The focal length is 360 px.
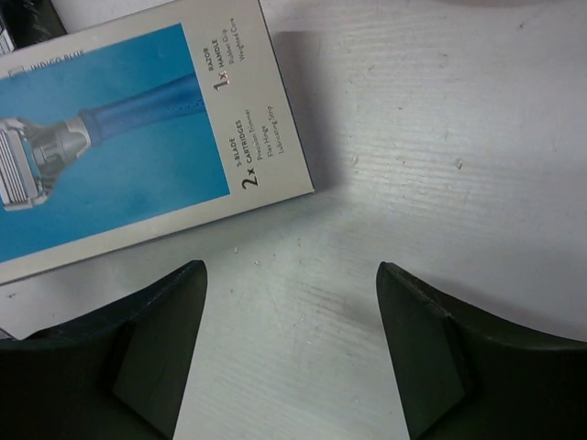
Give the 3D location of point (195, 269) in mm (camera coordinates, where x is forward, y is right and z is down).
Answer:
(135, -36, 19)

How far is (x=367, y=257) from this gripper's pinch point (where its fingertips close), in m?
0.061

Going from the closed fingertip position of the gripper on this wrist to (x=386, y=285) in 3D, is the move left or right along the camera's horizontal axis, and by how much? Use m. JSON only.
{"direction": "right", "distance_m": 0.038}

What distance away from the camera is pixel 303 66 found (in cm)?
21.5

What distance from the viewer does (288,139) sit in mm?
179

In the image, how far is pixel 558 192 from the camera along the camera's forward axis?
0.155 metres

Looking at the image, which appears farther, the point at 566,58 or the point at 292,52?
the point at 292,52

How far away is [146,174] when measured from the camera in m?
0.180

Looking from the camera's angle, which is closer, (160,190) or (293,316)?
(160,190)

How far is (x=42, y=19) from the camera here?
0.303 m

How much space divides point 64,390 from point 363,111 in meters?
0.180

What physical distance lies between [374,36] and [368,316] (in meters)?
0.152

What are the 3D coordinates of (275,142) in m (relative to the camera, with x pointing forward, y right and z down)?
(0.179, -0.008, -0.038)

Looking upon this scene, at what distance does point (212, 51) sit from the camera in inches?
7.01

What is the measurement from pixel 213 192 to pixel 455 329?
0.132m

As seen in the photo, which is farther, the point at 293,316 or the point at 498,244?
the point at 293,316

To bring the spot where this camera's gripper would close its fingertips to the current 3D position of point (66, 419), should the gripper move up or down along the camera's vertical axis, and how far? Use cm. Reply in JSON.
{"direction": "down", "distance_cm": 1.7}

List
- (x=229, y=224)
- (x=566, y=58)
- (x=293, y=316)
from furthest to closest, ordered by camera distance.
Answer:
(x=229, y=224) > (x=293, y=316) > (x=566, y=58)

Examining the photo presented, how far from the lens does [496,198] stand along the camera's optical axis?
166 millimetres

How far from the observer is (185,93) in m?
0.179

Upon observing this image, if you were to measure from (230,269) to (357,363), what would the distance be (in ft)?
0.313

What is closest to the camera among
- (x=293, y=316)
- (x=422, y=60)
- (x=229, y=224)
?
(x=422, y=60)

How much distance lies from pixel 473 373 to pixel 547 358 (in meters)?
0.023

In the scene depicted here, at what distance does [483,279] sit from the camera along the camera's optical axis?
16.7cm

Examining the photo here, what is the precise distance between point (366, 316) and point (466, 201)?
0.253ft

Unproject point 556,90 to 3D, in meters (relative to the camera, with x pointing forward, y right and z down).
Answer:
(0.157, 0.116, -0.056)

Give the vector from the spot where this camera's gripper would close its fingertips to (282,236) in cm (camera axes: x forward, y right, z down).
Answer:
(6.7, -0.3, -0.8)
